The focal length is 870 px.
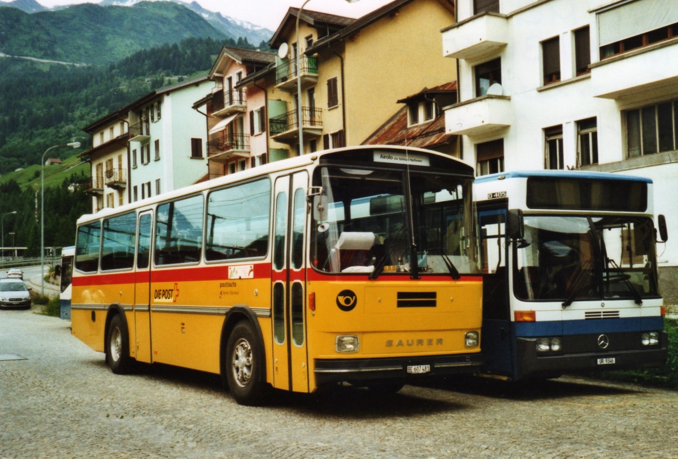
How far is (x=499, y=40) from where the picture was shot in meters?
28.8

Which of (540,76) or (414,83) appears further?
(414,83)

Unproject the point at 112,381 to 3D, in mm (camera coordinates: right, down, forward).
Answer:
(-3602, 2424, 13828)

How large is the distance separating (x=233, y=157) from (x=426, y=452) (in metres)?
46.8

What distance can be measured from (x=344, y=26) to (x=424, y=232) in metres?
35.3

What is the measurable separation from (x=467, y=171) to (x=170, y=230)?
5140mm

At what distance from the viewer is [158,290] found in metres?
13.7

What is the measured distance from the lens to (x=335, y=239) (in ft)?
30.0

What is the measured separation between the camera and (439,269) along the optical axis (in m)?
9.75

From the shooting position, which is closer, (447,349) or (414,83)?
(447,349)

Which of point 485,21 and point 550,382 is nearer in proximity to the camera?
point 550,382

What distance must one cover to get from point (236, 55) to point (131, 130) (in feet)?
65.7

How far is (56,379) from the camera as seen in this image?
13914 mm

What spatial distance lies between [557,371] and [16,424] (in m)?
6.36

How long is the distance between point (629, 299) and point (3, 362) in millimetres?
12042

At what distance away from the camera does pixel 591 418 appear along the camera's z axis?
9.30 m

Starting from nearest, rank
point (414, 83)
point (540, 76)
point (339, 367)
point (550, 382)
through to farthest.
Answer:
point (339, 367) < point (550, 382) < point (540, 76) < point (414, 83)

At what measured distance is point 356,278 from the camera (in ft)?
30.0

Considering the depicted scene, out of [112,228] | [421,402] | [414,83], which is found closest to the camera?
[421,402]

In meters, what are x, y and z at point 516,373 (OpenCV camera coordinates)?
(2.17, 1.77, 10.65)

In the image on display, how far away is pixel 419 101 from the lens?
117 feet

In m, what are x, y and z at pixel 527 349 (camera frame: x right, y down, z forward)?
(2.28, 1.45, 10.52)

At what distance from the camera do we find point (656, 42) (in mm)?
23188
